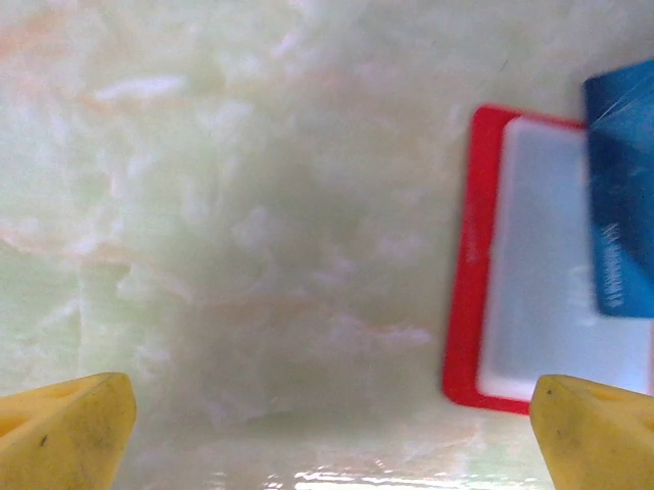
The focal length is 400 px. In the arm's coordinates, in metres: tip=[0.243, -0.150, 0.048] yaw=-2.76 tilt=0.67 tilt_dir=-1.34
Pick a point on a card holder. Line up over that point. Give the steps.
Card holder: at (465, 287)
Going straight down, the gripper lands at: (317, 351)
Error right in the image ≈ 0.051 m
Error up in the image ≈ 0.022 m
Image right, in the arm's axes = (cos(yaw), sin(yaw)) = (cos(-2.76), sin(-2.76)) = (-0.928, -0.372)
Image up, in the arm's axes = (-sin(yaw), cos(yaw)) = (0.372, -0.928)
Move = error right · image right + error up · image up = 0.051 · (-0.928, -0.372) + 0.022 · (0.372, -0.928) = (-0.039, -0.039) m
New position = tip + move = (0.243, -0.150) + (-0.039, -0.039) = (0.204, -0.189) m
Distance to move = √((-0.039)² + (-0.039)²) = 0.055 m
Lined up before the move (within 0.02 m)? 0.055 ≥ 0.02, so no
